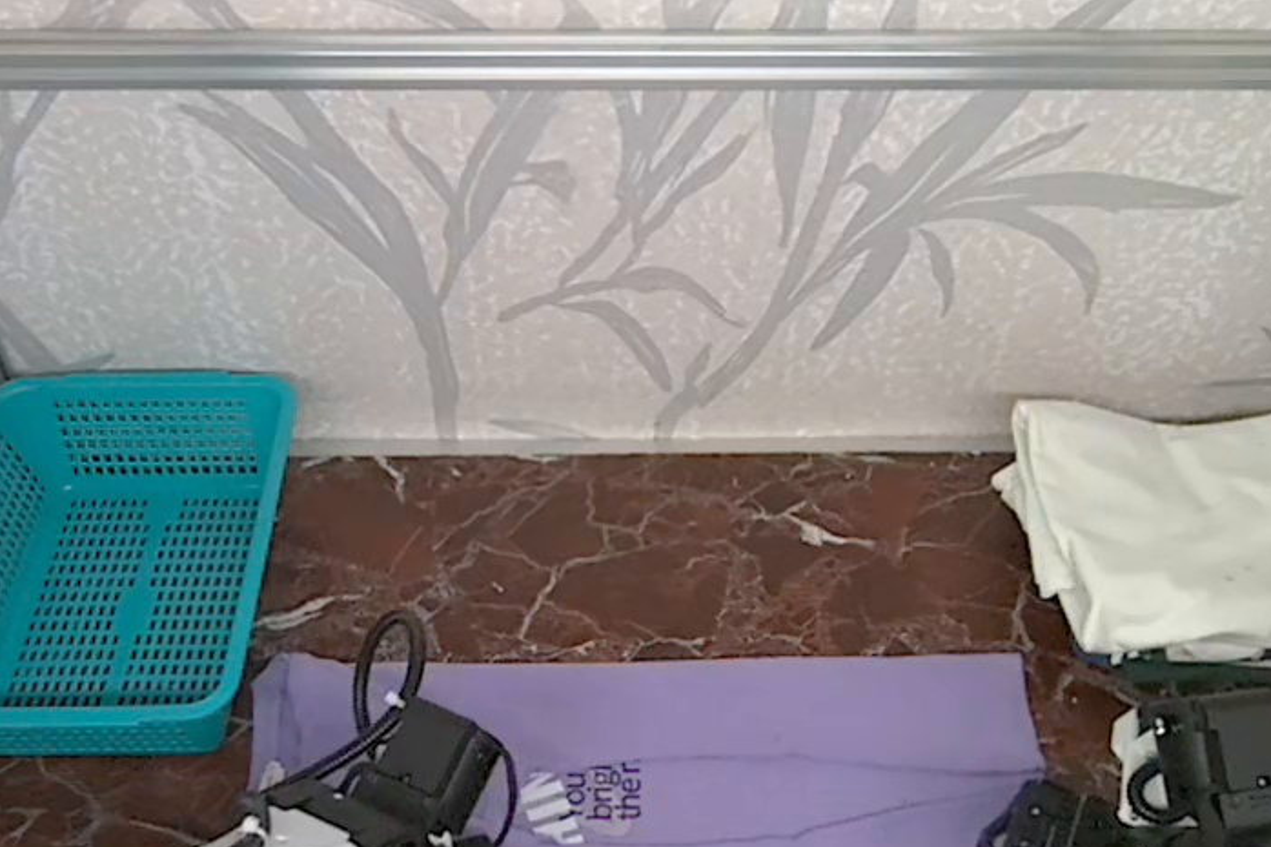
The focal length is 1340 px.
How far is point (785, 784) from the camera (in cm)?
102.4
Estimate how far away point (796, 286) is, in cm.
116.4
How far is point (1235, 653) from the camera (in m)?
1.030
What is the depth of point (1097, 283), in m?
1.161
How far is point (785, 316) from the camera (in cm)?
118.4
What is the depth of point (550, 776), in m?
1.022
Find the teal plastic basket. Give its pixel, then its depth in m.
(95, 578), 1.143 m
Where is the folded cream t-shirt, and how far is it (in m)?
(1228, 534), 1.061 m
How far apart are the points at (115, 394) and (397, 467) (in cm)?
25.2
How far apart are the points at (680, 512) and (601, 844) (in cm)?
34.2
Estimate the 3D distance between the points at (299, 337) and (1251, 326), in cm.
85.0
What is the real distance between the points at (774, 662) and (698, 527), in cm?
16.2
